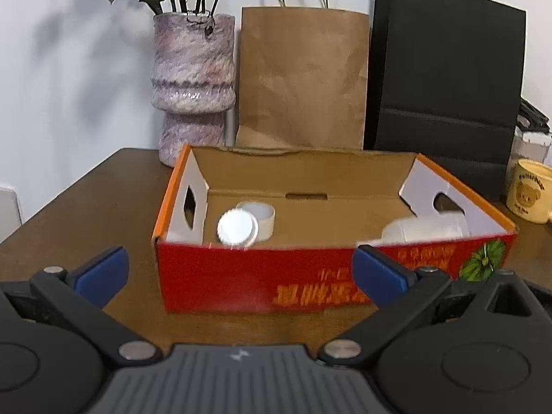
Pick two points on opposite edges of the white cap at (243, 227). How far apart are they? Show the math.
Actual span ≈ 4.1 cm
Edges: (217, 227), (258, 228)
Apparent span = √((258 − 217)² + (228 − 227)²) = 41 px
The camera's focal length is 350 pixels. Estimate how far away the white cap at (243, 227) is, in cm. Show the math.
Distance = focal length × actual span / apparent span = 350 × 4.1 / 41 = 35.0 cm
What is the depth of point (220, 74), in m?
0.499
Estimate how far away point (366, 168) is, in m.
0.464
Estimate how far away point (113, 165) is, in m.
0.551
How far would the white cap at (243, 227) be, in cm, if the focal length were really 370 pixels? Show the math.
Distance = focal length × actual span / apparent span = 370 × 4.1 / 41 = 37.0 cm
